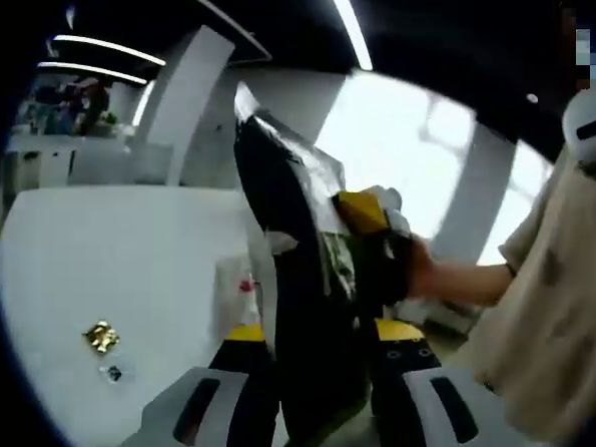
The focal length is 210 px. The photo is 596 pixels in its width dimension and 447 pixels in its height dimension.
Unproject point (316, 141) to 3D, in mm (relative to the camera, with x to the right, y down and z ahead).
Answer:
(200, -966, 2381)

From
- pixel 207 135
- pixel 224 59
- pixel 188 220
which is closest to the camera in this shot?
pixel 188 220

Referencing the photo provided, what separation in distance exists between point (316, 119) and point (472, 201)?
2068mm

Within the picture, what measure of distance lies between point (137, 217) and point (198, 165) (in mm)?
2782

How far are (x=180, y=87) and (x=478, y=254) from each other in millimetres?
4017

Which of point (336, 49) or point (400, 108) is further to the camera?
point (336, 49)

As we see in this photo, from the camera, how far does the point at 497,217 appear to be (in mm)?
1621

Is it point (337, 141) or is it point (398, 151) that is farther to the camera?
point (337, 141)

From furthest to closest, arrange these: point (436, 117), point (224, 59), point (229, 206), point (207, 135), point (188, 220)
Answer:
point (207, 135) > point (224, 59) > point (436, 117) > point (229, 206) > point (188, 220)

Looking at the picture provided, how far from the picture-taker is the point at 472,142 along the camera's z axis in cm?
167.3

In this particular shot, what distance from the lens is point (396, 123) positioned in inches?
79.36

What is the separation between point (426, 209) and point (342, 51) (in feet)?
7.714

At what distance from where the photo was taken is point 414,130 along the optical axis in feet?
6.378

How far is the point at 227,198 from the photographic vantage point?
126.2 centimetres

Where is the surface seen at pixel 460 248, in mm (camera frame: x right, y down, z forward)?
(1794, 261, 1848)

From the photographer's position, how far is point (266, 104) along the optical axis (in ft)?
8.441

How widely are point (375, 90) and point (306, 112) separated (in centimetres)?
89.9

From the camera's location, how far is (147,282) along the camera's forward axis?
378 millimetres

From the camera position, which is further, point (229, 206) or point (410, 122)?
point (410, 122)

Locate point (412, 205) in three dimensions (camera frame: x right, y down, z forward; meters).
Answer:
(1.219, -0.197, 2.042)

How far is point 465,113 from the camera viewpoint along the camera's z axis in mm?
1656

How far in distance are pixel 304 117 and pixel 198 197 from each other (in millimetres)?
1872

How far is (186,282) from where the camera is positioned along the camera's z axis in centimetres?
44.5
